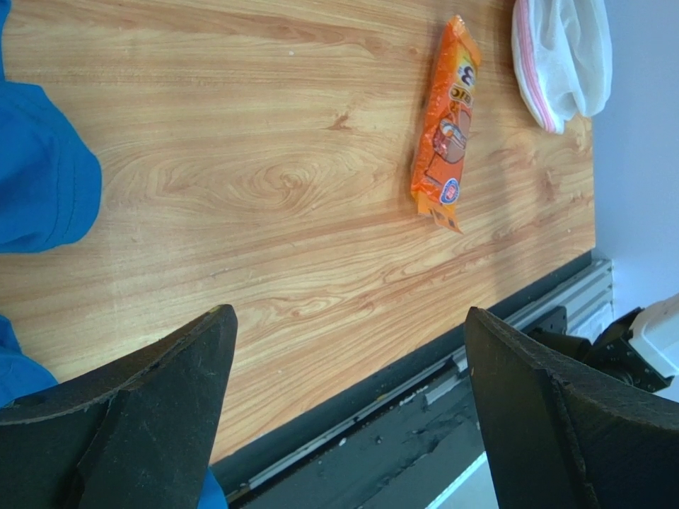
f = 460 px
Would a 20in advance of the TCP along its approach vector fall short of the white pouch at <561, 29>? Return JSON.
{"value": false}
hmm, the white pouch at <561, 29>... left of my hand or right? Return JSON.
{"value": "right"}
